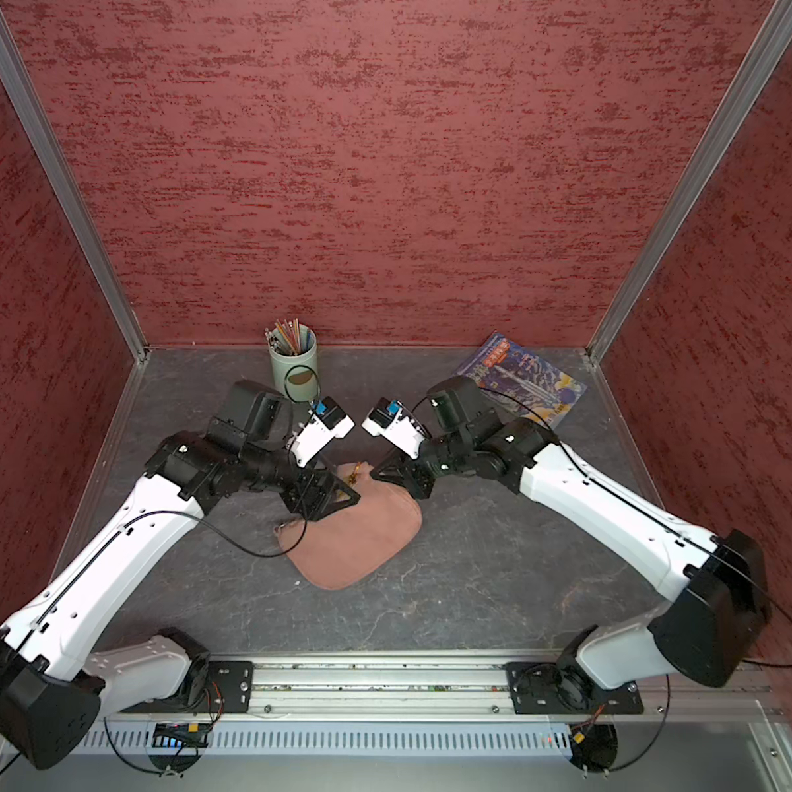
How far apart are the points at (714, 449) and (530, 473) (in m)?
0.575
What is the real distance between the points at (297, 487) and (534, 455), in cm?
28.9
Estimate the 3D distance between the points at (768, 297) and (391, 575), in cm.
77.7
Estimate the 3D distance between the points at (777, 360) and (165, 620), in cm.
108.1
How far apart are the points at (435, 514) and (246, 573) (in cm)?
37.7
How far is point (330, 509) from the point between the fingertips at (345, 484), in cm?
6.8
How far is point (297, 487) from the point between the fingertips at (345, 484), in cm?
10.4
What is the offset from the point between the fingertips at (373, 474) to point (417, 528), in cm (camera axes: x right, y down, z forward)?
7.3, 9.2, 2.1
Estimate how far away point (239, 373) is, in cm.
118.2
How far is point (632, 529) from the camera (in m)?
0.469
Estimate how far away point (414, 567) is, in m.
0.879
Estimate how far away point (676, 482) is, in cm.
97.9
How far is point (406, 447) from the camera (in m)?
0.681
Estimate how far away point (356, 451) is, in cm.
104.3
